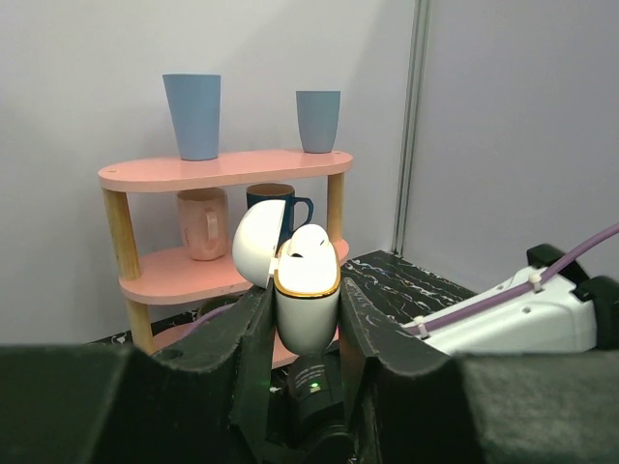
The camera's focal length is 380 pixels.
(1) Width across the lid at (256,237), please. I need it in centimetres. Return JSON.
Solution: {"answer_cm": 1.4}
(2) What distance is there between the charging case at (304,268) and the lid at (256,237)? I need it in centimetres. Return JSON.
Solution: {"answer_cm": 1.9}
